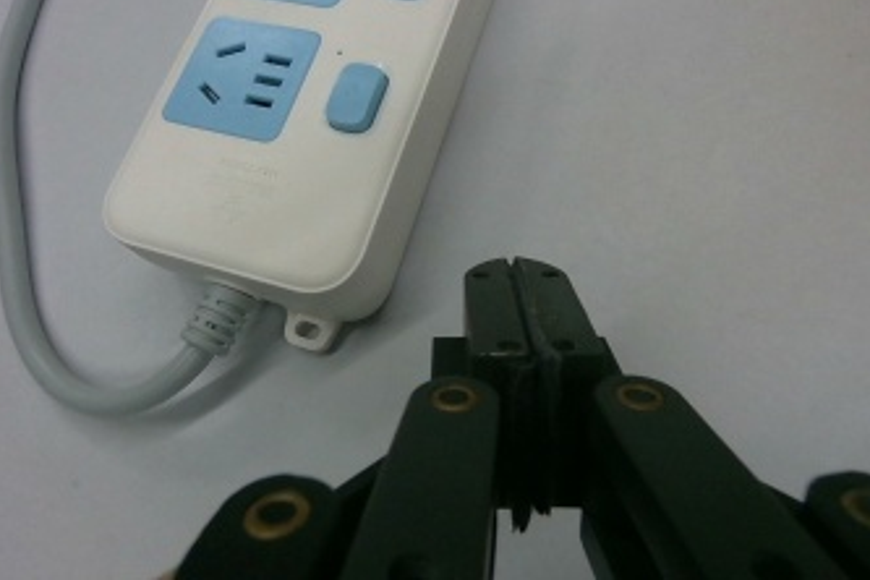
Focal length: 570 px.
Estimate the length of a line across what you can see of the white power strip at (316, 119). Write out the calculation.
True span ≈ 7.3 cm
Opposite edges: (174, 69), (433, 160)
Apparent span = √((433 - 174)² + (160 - 69)²) = 275 px
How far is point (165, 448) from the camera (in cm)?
14.6
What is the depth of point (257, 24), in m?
0.151
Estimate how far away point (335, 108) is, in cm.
13.7
